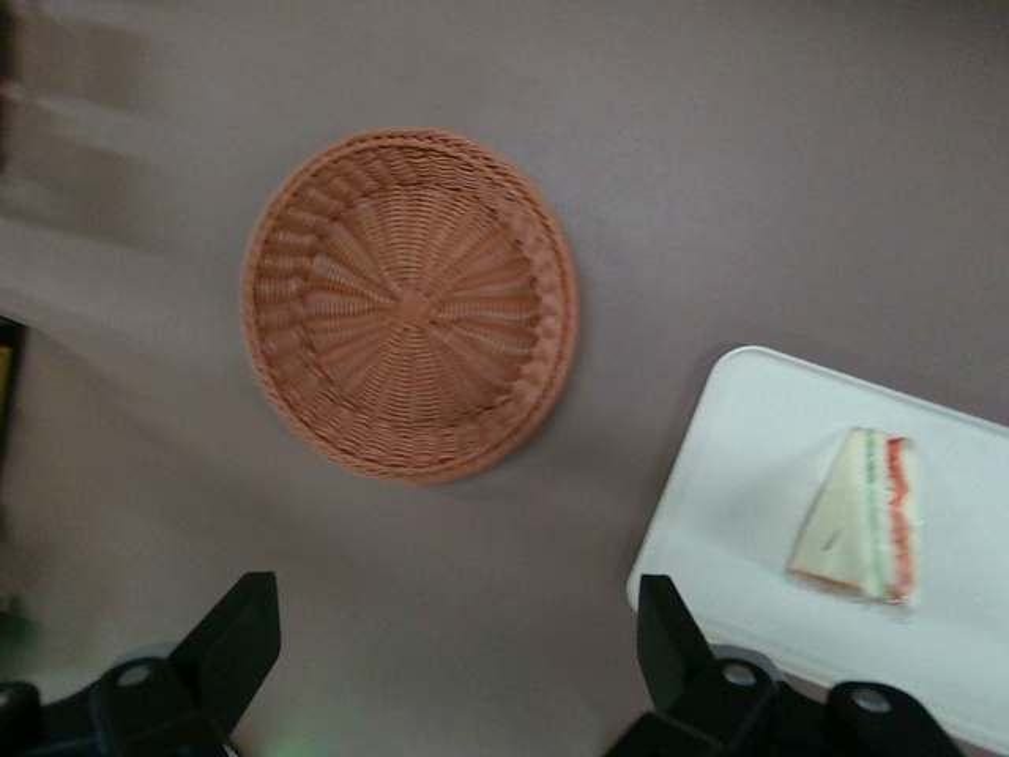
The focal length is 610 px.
If a pan meant to centre the tray at pixel (776, 413) went the right way but far too far, which edge of the view would the tray at pixel (776, 413) drift toward, right or left? Answer: left
Which side should I shove the tray at pixel (776, 413) from, right or left, so it slides out of the frame across the closer side edge? Answer: left
